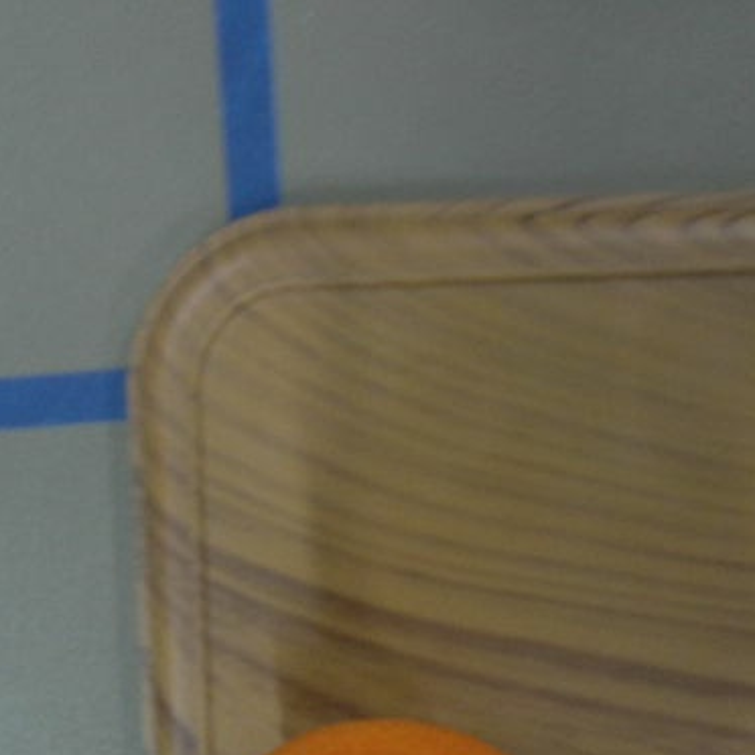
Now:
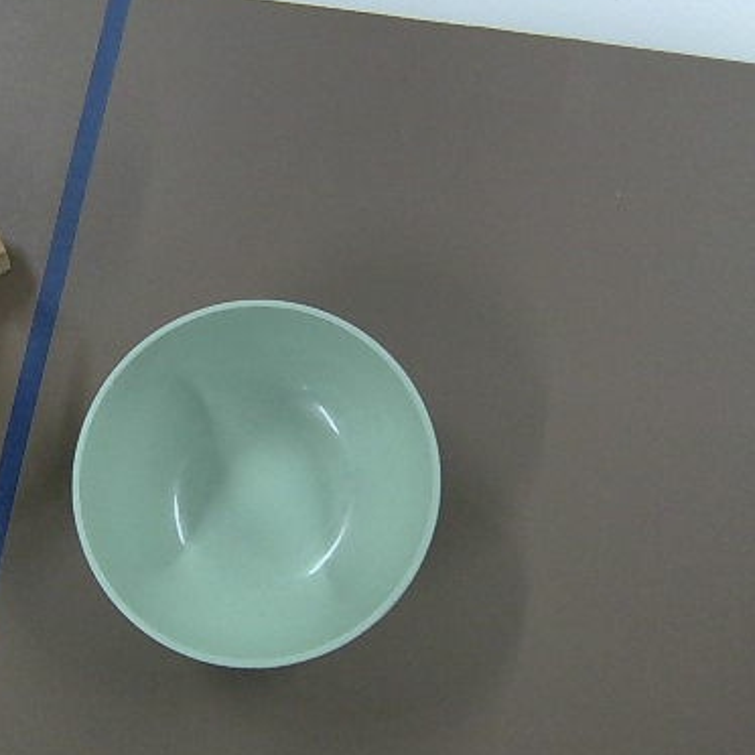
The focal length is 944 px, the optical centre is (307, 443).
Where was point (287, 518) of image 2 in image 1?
out of view
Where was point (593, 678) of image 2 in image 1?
out of view
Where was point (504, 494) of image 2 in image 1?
out of view
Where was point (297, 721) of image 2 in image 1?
out of view
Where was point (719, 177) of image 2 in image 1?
out of view
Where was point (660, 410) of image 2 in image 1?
out of view
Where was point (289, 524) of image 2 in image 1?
out of view
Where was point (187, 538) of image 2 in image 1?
out of view
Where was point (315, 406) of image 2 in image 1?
out of view
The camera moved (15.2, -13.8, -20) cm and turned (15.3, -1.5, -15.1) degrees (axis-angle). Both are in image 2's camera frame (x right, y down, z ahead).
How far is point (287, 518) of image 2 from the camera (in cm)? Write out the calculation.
Same point in image 1: out of view, so can't triangulate
Depth ~ 38.7 cm
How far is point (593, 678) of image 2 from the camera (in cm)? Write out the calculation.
Same point in image 1: out of view, so can't triangulate
Depth ~ 37.7 cm
